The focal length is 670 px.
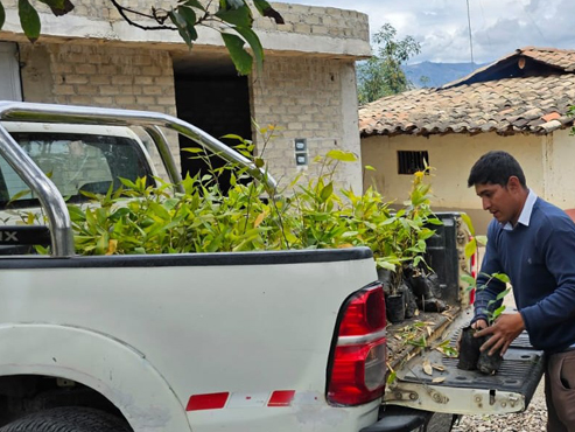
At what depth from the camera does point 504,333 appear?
2487mm

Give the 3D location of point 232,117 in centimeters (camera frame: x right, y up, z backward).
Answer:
(-108, 195, -1323)

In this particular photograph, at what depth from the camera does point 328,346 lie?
6.69 ft

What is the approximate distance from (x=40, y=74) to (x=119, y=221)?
17.9 feet

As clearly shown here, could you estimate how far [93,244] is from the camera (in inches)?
97.1

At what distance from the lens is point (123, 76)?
7.76 meters

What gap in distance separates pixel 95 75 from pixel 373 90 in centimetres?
1475

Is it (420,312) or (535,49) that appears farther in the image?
(535,49)

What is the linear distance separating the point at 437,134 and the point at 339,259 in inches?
431

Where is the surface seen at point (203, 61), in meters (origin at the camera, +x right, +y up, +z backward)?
(-1.18, 2.18, -9.47)

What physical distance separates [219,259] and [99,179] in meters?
2.16

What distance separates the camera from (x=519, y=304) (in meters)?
2.86

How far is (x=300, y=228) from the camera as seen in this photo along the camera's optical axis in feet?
8.96

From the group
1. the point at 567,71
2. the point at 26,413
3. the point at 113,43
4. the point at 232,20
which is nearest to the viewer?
the point at 232,20

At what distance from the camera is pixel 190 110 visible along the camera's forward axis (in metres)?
12.9

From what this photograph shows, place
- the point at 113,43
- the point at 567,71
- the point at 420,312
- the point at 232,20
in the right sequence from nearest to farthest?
the point at 232,20 → the point at 420,312 → the point at 113,43 → the point at 567,71

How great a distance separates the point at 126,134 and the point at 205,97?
8.78 m

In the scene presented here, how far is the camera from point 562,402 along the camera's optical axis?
2.67 metres

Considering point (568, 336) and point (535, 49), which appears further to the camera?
point (535, 49)

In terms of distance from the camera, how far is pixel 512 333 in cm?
251

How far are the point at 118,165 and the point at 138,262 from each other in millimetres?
2174

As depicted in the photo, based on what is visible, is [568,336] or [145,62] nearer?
[568,336]

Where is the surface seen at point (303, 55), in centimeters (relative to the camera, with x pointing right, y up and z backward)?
(22, 215, -893)
